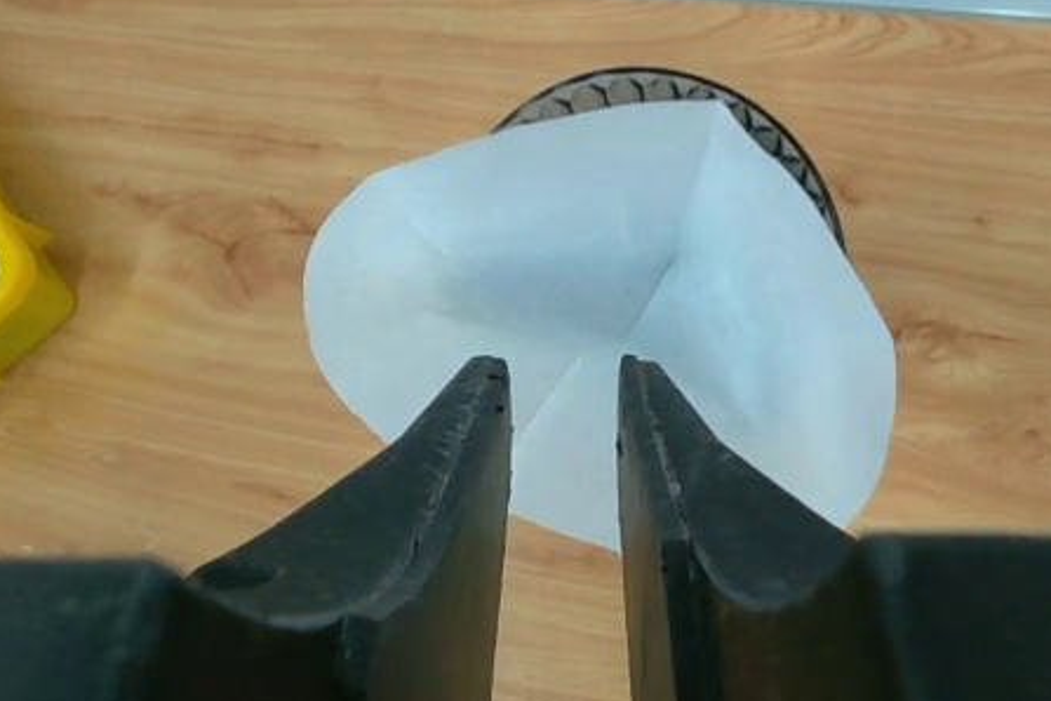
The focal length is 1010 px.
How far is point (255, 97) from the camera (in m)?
0.514
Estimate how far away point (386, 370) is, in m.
0.212
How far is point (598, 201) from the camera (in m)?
0.197
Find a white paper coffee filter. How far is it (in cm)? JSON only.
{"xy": [605, 234], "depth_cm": 19.9}
